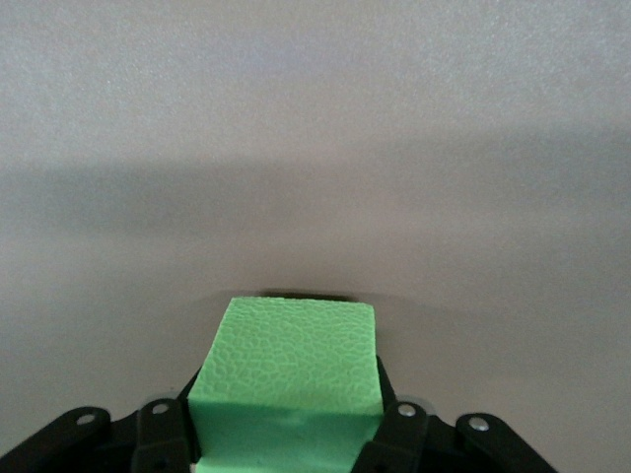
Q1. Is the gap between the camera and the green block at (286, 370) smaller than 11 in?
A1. Yep

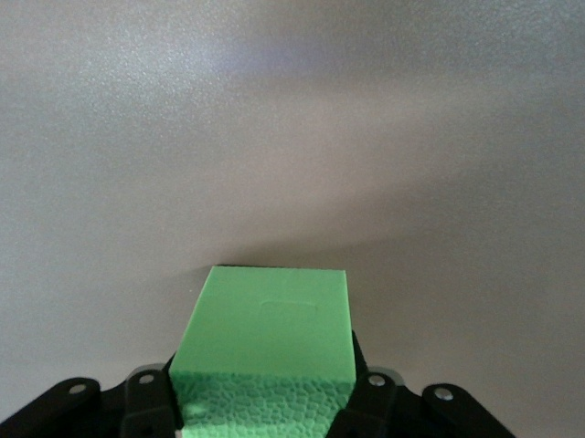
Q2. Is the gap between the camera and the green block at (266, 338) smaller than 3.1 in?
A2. Nope

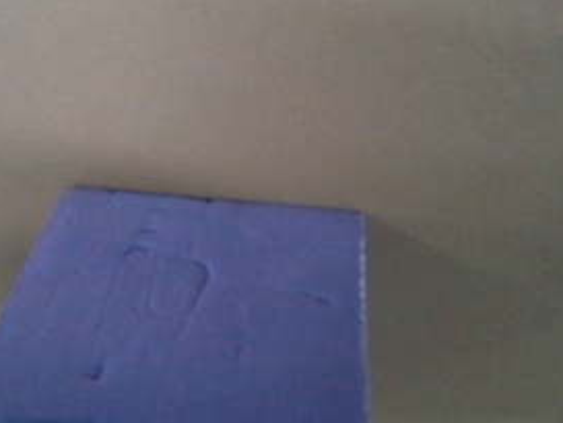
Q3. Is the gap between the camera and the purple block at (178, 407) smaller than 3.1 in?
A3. Nope

